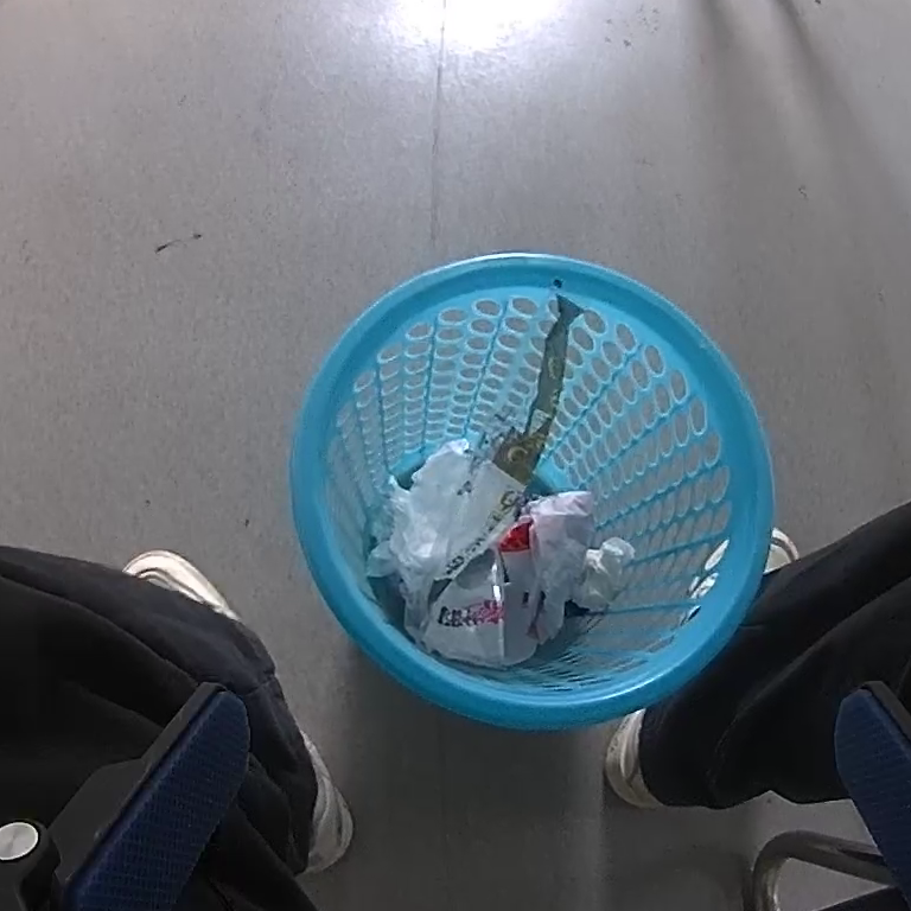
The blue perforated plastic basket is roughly 25.3cm across.
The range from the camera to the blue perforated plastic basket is 45.4cm.
